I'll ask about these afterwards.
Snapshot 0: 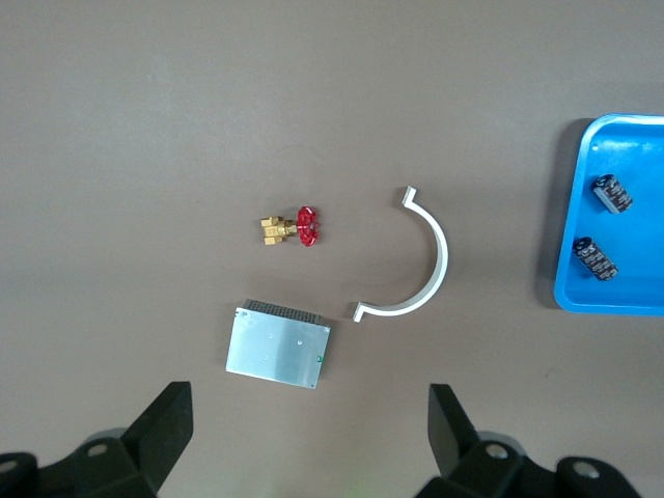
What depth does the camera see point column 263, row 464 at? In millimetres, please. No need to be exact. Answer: Approximately 640 millimetres
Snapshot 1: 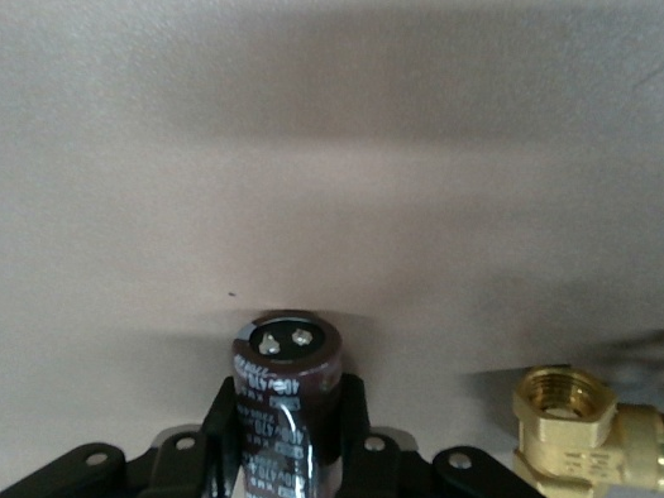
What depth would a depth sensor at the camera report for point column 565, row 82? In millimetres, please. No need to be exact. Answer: Approximately 122 millimetres
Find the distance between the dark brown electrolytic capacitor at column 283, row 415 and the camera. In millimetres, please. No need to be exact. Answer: Approximately 130 millimetres
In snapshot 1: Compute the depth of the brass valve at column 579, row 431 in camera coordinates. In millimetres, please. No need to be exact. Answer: Approximately 131 millimetres
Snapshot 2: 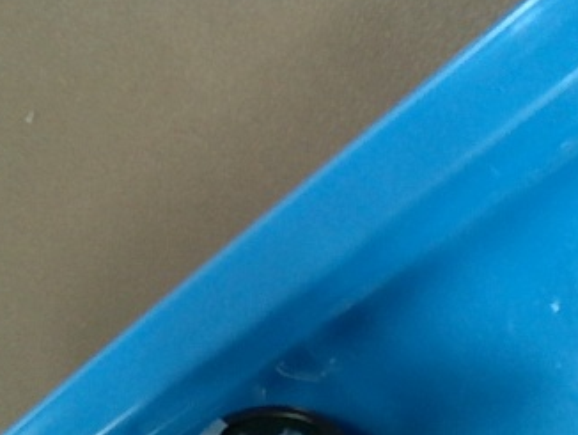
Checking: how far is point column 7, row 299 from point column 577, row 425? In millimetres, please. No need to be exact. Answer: Approximately 132 millimetres
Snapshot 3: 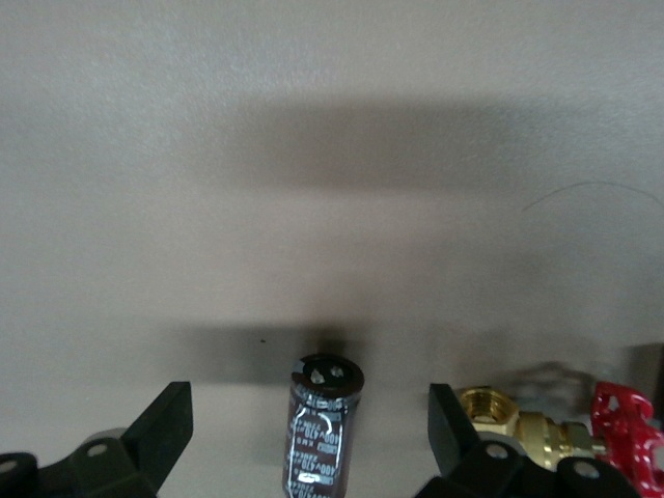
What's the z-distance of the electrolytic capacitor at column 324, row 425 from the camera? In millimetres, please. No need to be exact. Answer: Approximately 158 millimetres
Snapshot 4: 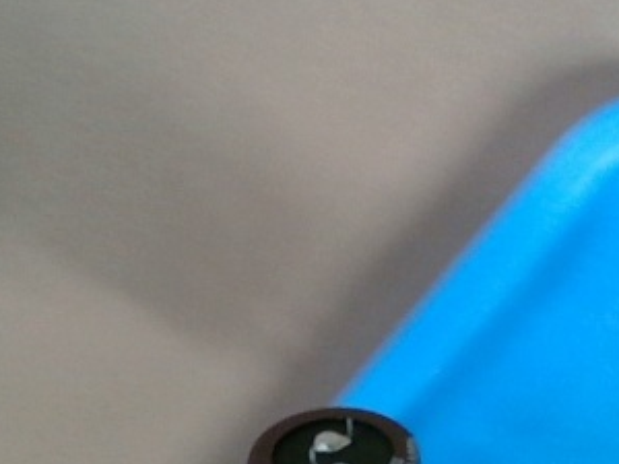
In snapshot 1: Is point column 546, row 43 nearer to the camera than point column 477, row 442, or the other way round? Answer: Point column 546, row 43
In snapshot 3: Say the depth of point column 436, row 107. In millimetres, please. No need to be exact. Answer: Approximately 148 millimetres
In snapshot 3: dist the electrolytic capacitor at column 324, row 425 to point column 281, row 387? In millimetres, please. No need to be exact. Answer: Approximately 34 millimetres
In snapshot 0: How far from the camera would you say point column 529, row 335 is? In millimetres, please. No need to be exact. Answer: Approximately 593 millimetres
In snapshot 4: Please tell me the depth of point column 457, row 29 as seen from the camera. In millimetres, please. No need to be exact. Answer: Approximately 221 millimetres
